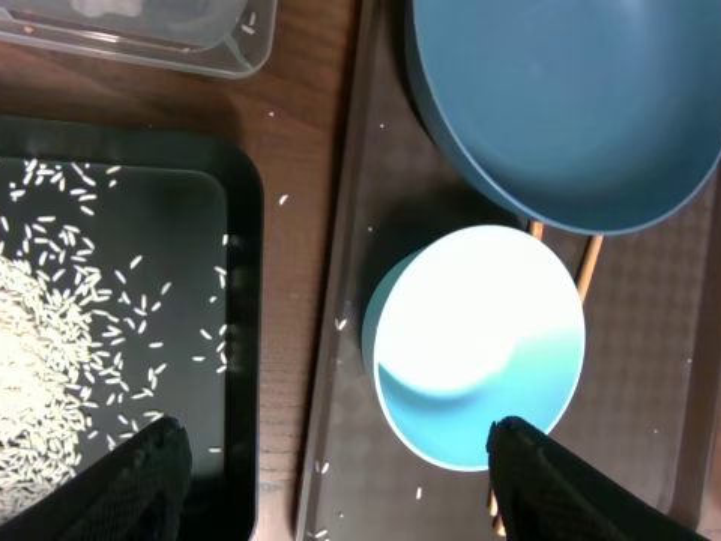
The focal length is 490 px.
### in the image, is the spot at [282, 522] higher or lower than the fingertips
Lower.

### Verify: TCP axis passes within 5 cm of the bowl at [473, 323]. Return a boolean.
False

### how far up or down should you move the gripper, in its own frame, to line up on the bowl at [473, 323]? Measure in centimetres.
Down: 7.8 cm.

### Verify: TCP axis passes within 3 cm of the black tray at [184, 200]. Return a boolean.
False

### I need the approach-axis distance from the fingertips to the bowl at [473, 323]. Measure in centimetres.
16.8 cm.

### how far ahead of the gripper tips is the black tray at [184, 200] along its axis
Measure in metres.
0.150 m.

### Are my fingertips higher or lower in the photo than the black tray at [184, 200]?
Lower.

